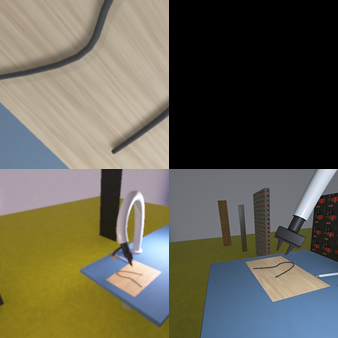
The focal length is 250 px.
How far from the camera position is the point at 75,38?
150mm

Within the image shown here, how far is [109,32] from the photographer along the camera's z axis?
0.14m

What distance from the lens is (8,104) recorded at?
218mm

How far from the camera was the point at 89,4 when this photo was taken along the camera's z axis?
5.26 inches

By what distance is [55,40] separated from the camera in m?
0.16

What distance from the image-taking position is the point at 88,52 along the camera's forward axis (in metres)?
0.15

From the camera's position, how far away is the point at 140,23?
131 mm

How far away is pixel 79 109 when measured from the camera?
0.623ft
